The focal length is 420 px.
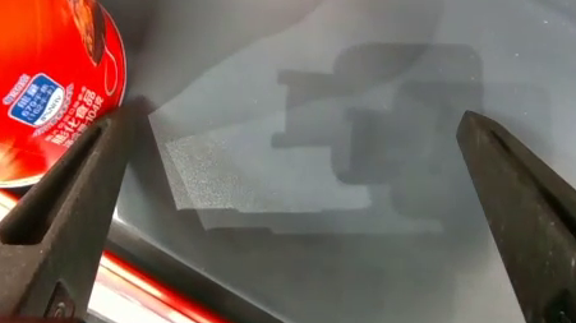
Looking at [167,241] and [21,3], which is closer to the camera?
[21,3]

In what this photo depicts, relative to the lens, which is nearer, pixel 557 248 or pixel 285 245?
pixel 557 248

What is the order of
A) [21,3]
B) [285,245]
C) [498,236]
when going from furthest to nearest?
[285,245]
[498,236]
[21,3]

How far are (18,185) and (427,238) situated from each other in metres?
0.122

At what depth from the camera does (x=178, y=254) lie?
0.414ft

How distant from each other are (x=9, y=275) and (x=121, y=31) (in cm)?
8.9

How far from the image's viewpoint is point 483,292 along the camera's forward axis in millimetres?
137

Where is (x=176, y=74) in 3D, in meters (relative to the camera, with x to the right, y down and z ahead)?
(-0.036, -0.028, 0.133)

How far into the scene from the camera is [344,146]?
0.451 ft

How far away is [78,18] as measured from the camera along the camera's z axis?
9.4 centimetres

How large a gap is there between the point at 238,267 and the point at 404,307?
52 mm

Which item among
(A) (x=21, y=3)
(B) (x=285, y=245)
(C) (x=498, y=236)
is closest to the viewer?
(A) (x=21, y=3)

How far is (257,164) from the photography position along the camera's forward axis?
0.434 ft

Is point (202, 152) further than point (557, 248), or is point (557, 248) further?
point (202, 152)

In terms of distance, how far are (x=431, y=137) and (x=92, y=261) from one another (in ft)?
0.354

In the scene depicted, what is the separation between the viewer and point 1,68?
0.244 ft

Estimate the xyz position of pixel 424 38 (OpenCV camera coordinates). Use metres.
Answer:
(0.047, -0.043, 0.147)

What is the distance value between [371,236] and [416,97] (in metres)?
0.049

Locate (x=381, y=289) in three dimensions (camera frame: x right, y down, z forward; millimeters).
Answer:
(28, 39, 132)

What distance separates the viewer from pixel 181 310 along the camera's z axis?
0.126m

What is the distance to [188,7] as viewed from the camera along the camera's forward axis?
0.449 feet

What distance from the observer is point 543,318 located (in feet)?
0.297

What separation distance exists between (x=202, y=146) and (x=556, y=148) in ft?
0.390
